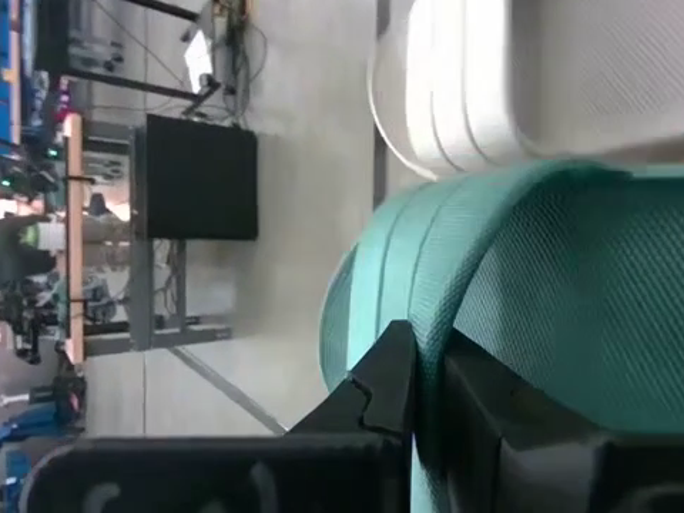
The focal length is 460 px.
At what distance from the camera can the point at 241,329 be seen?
9.304ft

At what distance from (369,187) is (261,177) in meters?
0.944

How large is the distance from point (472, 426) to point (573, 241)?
2.35 inches

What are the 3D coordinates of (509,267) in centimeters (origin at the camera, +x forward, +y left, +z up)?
(11.6, -4.3, -0.3)

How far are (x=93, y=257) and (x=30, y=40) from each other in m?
1.103

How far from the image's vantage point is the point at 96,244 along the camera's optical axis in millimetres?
2586

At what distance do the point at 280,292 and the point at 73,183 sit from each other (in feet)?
3.782

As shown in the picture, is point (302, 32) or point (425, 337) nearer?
point (425, 337)

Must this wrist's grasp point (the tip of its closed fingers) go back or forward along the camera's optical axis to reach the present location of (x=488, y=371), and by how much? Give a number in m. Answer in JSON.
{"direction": "back", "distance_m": 0.032}

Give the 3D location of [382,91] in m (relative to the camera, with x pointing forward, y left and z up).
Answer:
(0.251, -0.022, 0.090)

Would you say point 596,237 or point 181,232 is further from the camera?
point 181,232

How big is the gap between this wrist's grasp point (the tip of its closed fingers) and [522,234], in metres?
0.037

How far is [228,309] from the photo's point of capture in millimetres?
2966

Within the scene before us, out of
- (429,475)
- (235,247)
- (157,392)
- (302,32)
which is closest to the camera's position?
(429,475)

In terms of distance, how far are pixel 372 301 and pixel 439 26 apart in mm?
128

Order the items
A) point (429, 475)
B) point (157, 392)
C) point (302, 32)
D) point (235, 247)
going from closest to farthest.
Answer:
point (429, 475)
point (302, 32)
point (235, 247)
point (157, 392)

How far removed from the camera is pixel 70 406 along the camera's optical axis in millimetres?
6397

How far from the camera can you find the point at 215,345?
10.328 ft

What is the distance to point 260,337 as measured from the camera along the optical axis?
8.628 feet

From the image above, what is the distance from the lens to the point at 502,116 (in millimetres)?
164

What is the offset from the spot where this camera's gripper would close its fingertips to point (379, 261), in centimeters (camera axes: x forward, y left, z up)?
(1.3, 0.9, 1.9)

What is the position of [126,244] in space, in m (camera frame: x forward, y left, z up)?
(2.715, 1.222, 0.068)

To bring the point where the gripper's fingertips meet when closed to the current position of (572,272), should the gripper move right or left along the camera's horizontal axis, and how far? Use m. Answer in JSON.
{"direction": "right", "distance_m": 0.036}

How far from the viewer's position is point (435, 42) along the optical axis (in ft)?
0.618

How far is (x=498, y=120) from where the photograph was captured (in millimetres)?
167

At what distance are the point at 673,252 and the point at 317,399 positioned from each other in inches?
86.84
